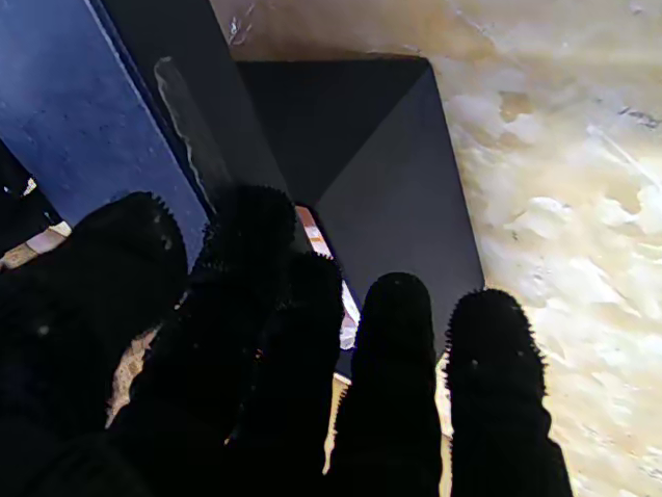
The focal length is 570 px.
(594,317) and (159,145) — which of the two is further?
(594,317)

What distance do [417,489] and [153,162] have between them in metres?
0.093

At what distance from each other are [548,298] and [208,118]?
0.198 m

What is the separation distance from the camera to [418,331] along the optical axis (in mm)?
140

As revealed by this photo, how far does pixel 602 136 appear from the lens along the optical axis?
19.9cm

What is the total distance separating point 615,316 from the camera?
26.1cm

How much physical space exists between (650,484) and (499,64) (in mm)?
272

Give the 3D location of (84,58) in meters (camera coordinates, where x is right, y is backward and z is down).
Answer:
(-0.056, -0.121, -0.044)

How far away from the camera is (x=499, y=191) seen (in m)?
0.243

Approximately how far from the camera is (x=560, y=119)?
0.202 metres

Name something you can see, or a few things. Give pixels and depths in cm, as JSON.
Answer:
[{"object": "lid", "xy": [97, 62], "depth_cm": 12.0}, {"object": "box", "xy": [387, 157], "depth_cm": 19.8}]

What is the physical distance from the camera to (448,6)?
19.1 centimetres

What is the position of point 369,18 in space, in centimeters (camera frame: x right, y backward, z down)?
(1.2, -20.9, -8.2)

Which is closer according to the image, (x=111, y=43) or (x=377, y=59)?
(x=111, y=43)

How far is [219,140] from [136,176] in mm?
29

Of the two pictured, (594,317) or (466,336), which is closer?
(466,336)

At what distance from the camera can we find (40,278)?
0.234 feet

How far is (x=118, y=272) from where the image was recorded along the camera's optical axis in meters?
0.081
